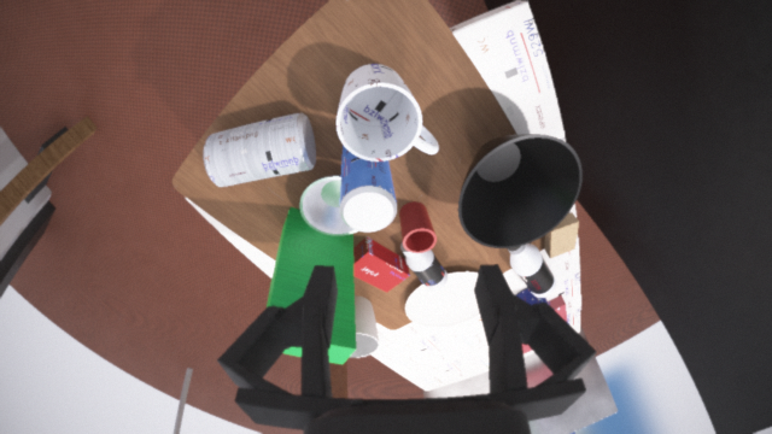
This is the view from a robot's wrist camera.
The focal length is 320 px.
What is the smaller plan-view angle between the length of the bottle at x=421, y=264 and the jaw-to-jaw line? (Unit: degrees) Roughly 60 degrees.
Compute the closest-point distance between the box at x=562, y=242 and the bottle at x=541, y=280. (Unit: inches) Roughly 0.4 inches.
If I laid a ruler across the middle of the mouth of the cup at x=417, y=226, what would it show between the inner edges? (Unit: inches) Roughly 1.5 inches.
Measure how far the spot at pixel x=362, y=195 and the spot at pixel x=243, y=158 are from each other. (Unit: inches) Roughly 5.7 inches.
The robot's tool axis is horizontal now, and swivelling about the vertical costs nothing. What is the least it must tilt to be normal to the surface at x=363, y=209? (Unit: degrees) Roughly 90 degrees.
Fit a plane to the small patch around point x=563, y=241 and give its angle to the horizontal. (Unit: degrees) Roughly 0 degrees.
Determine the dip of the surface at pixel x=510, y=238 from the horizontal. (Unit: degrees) Roughly 66 degrees.
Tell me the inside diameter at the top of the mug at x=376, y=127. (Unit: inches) Roughly 2.8 inches.
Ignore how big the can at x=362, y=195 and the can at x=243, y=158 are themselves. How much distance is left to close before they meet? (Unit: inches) Roughly 1.2 inches.
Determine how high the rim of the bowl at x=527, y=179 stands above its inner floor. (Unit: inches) Roughly 3.4 inches.
